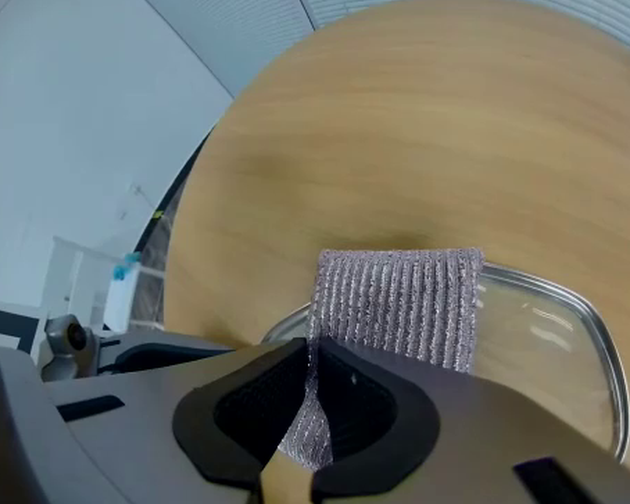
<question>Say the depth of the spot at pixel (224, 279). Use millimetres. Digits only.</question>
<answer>196</answer>
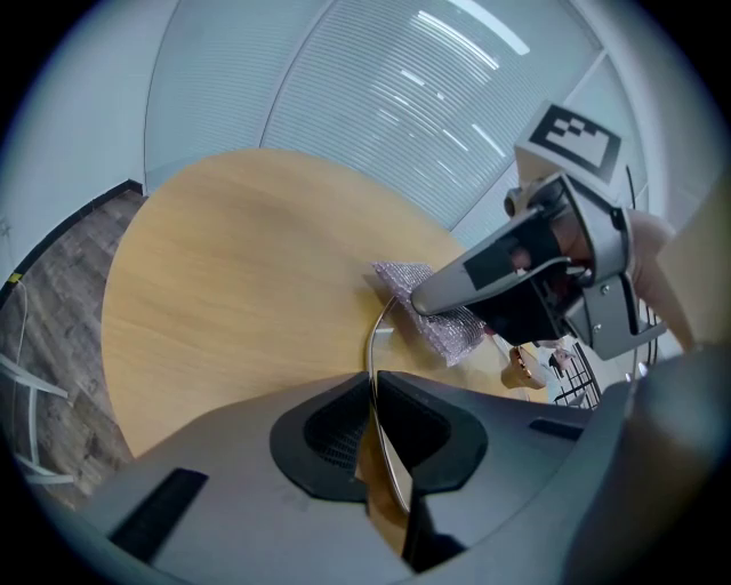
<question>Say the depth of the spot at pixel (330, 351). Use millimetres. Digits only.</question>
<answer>119</answer>
